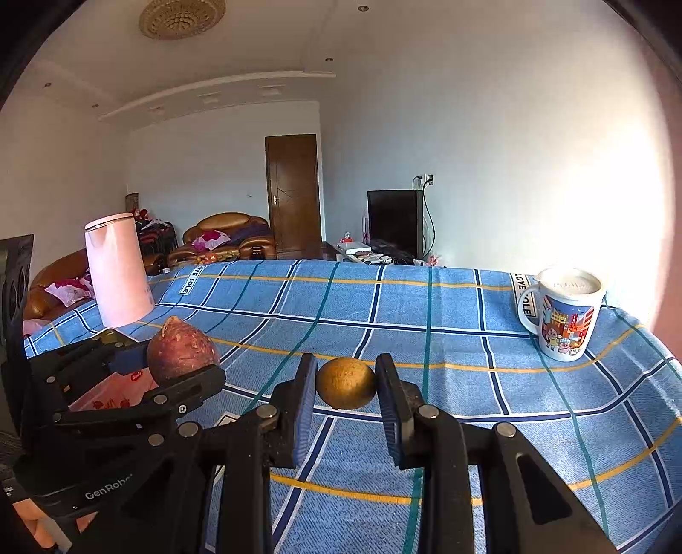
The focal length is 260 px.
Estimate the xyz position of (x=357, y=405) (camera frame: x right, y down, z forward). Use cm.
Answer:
(0.6, 4.9, 10.7)

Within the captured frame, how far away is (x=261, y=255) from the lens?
10.651 ft

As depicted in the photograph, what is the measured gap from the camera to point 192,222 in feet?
12.05

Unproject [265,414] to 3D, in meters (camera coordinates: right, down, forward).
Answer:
(-0.025, 0.038, 0.074)

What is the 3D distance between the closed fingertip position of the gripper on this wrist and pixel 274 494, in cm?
11.3

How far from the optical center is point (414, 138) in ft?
5.26

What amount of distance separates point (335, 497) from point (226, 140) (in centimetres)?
465.2

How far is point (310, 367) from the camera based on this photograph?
0.10 meters

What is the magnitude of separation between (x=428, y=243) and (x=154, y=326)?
162.1cm

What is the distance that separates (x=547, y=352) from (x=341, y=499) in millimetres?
291

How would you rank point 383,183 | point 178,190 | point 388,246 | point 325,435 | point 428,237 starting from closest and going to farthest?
point 325,435 < point 428,237 < point 388,246 < point 383,183 < point 178,190

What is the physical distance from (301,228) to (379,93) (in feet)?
9.41

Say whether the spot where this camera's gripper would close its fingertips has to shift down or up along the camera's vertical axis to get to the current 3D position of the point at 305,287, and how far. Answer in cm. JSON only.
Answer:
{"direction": "up", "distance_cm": 4.6}

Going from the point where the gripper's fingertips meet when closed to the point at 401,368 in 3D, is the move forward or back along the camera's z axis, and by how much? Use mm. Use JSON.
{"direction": "forward", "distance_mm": 136}

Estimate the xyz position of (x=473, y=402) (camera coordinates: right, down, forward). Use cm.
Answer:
(11.9, 10.0, 20.5)

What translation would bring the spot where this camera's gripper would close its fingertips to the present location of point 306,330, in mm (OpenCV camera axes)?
(-52, 13, 224)

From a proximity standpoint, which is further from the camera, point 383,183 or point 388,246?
point 383,183

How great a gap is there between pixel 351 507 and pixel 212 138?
185.57 inches

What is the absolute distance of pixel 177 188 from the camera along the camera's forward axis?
11.177 feet

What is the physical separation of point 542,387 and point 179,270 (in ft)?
2.29

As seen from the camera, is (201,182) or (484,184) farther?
(201,182)

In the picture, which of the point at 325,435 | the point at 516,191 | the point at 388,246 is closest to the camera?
the point at 325,435

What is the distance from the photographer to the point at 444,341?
1.015 feet

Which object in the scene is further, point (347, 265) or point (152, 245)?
point (152, 245)

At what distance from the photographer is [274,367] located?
10.96 inches

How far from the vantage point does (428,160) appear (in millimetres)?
1522

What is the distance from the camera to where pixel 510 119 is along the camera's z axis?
83.0 cm
